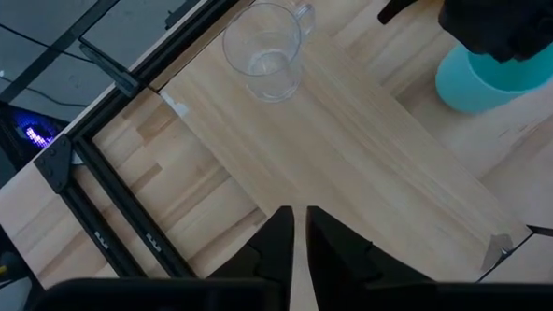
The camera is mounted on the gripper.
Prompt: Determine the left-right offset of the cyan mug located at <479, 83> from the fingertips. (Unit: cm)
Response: 19 cm right

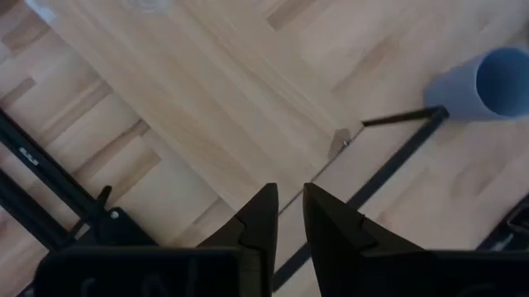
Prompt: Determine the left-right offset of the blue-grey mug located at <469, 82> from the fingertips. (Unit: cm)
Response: 23 cm right

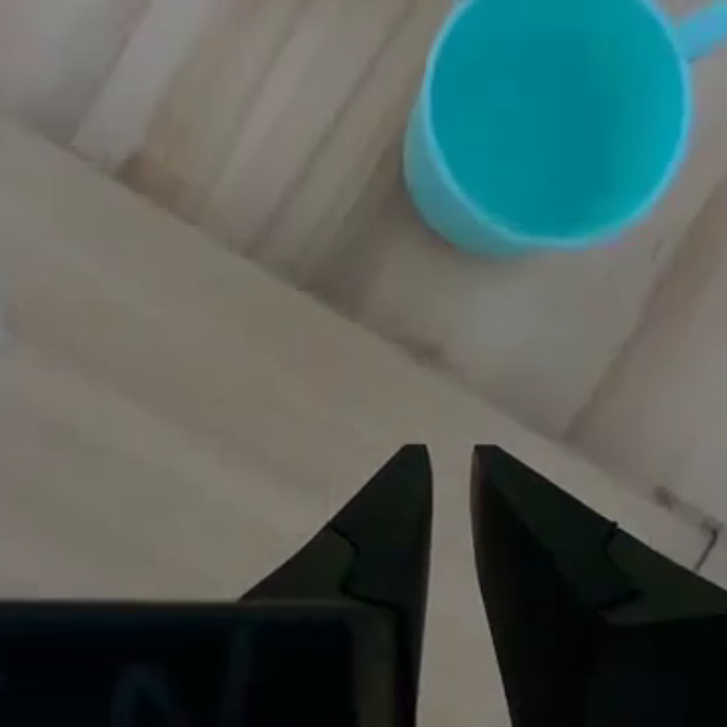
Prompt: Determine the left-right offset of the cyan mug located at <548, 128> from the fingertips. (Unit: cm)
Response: 5 cm right

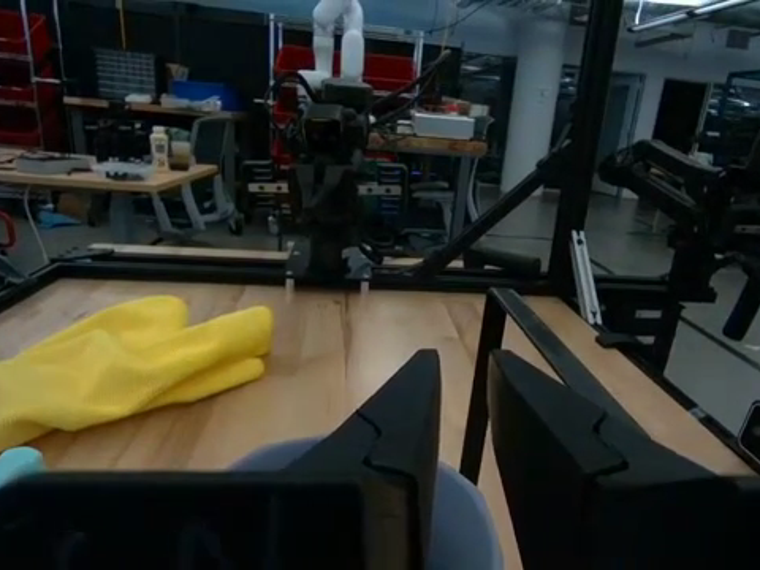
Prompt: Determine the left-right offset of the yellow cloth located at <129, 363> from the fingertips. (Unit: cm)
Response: 25 cm left

